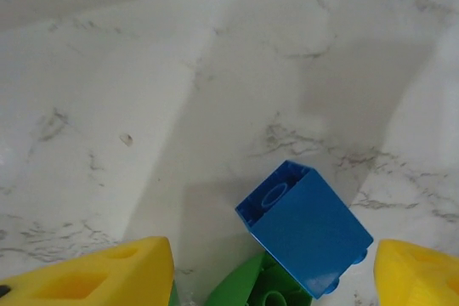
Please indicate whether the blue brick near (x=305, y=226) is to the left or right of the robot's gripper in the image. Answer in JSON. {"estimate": "right"}
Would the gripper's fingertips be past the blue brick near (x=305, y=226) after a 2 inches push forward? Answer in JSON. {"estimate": true}
